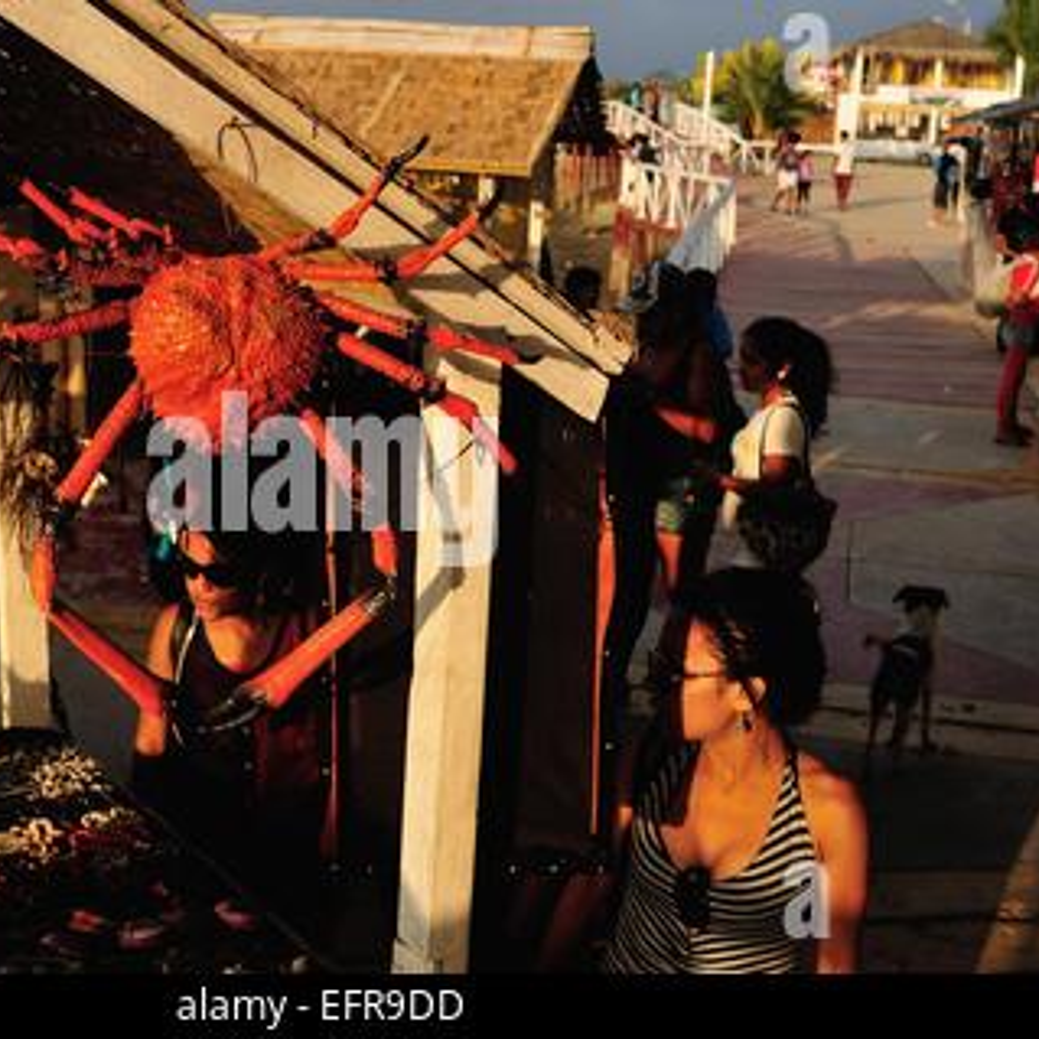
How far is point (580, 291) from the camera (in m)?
8.711
